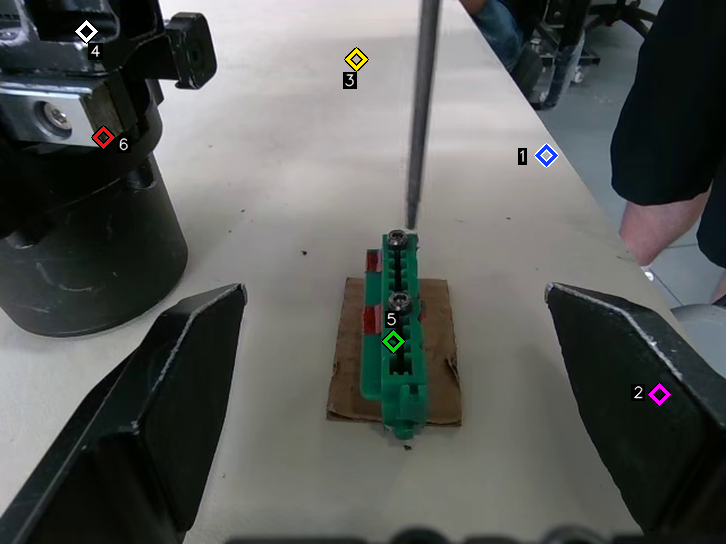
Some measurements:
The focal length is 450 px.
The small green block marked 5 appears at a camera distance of 9 cm.
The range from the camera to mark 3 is 24 cm.
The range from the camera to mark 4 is 7 cm.
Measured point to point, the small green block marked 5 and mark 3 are 20 cm apart.
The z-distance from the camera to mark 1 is 17 cm.
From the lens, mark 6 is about 7 cm away.
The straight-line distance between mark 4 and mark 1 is 15 cm.
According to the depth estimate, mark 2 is 6 cm from the camera.
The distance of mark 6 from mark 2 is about 9 cm.
